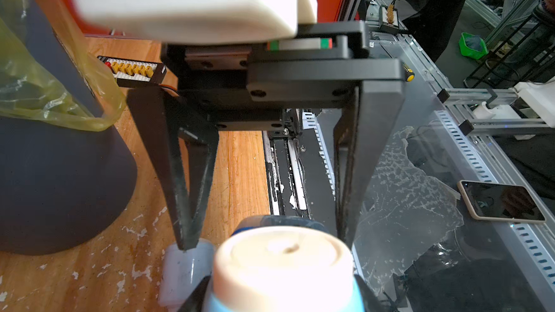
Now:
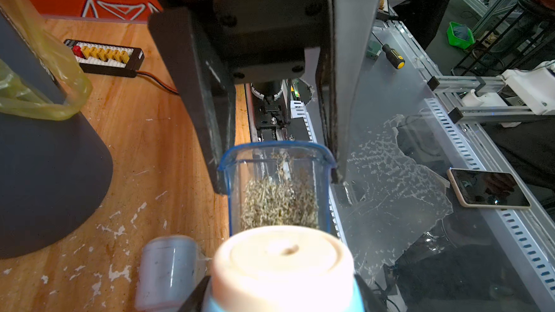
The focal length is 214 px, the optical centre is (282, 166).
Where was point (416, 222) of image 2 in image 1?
[426, 233]
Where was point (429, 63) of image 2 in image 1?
[439, 75]
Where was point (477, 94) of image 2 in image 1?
[489, 107]
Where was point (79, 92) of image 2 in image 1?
[115, 106]
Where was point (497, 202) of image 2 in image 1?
[510, 215]
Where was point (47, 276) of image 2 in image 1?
[77, 272]
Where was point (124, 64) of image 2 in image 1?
[148, 78]
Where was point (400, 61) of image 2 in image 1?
[410, 74]
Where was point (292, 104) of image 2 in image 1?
[304, 116]
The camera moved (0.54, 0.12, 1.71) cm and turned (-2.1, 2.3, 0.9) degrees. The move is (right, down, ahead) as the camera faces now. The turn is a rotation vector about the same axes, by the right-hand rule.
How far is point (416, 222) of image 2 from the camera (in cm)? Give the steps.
Same point in image 1: (426, 233)
Lens distortion: small
With the camera's turn undone = (426, 233) rotated by (2.1, -2.3, -0.9) degrees = (413, 221)
Parallax in x = 413 - 416 = -3 px, too small to triangulate
Depth ≈ 37.6 cm
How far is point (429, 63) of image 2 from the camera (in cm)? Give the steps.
Same point in image 1: (439, 75)
Lens distortion: small, but non-square pixels can throw off triangulation
Depth ≈ 64.7 cm
